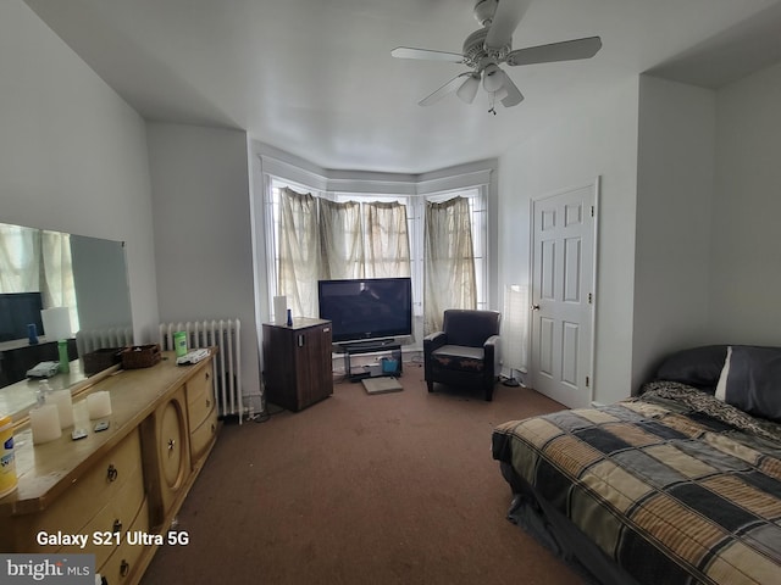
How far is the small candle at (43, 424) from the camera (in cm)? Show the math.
Edge pixels: (42, 405), (48, 442)
Real size ≈ 13.6 cm
Size in pixels = √((48 − 42)² + (442 − 405)²) = 37 px
Focal length ≈ 300 px
Distance = focal length × real size / size in pixels = 300 × 13.6 / 37 = 110.3 cm
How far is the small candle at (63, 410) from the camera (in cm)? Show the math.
Edge pixels: (54, 391), (71, 426)
Real size ≈ 15.7 cm
Size in pixels = √((71 − 54)² + (426 − 391)²) = 39 px
Distance = focal length × real size / size in pixels = 300 × 15.7 / 39 = 120.8 cm
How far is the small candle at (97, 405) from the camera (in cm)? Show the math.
Edge pixels: (99, 391), (99, 419)
Real size ≈ 11.9 cm
Size in pixels = 419 − 391 = 28 px
Distance = focal length × real size / size in pixels = 300 × 11.9 / 28 = 127.5 cm
